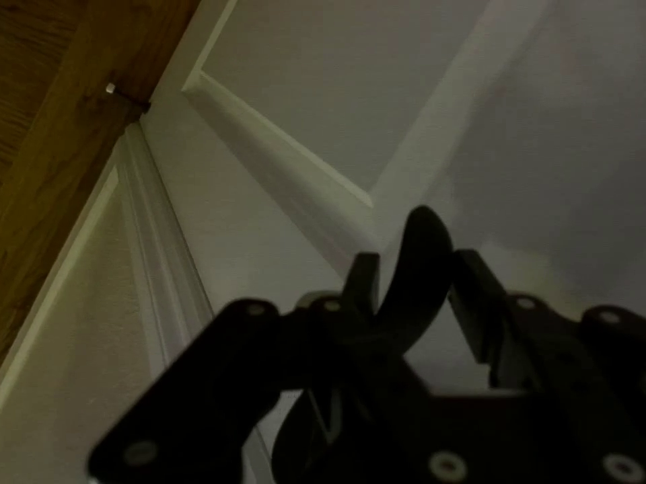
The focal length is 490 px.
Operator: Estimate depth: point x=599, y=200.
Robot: 18.7 cm
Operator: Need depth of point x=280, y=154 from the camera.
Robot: 41.7 cm
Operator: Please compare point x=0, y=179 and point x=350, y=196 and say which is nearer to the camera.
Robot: point x=350, y=196
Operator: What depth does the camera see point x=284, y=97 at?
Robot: 45.2 cm
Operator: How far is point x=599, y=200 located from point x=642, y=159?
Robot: 2.0 cm
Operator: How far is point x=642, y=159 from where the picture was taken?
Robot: 18.0 cm
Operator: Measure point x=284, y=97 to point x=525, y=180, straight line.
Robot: 28.7 cm
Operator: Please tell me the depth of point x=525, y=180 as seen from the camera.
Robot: 21.5 cm
